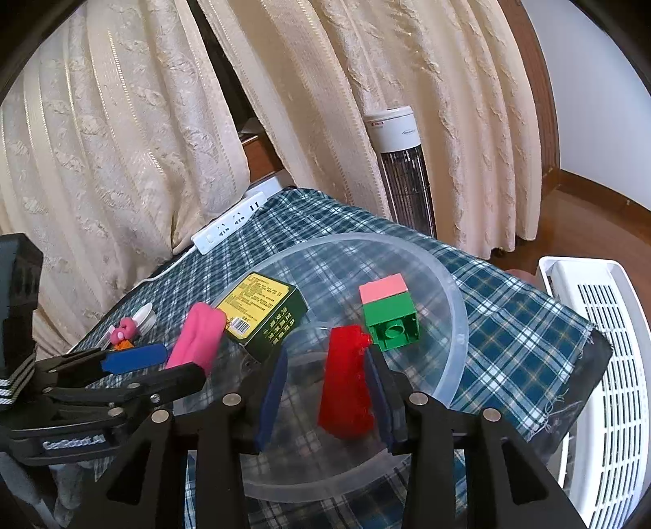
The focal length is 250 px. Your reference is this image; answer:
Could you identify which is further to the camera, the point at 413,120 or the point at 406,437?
the point at 413,120

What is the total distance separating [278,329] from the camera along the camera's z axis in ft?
0.65

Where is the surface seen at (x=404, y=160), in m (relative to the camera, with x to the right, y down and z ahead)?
(0.182, -0.296, 0.517)

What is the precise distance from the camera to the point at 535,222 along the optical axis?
95.4cm

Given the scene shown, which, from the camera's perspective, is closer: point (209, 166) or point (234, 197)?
point (209, 166)

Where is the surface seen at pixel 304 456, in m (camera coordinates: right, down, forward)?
(-0.014, 0.104, 0.128)

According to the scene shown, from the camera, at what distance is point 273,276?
26.1 centimetres

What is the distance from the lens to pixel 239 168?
44.3cm

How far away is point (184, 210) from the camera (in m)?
0.52

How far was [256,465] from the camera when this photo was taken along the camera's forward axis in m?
0.13

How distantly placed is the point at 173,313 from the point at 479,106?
108.3 centimetres

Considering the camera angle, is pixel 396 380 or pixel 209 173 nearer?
pixel 396 380

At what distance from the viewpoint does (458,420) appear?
6.8 centimetres

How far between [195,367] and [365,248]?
177 mm

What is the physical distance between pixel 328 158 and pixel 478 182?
0.66 metres

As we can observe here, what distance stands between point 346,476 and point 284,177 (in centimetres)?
63.8

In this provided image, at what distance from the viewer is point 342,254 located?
26.3cm
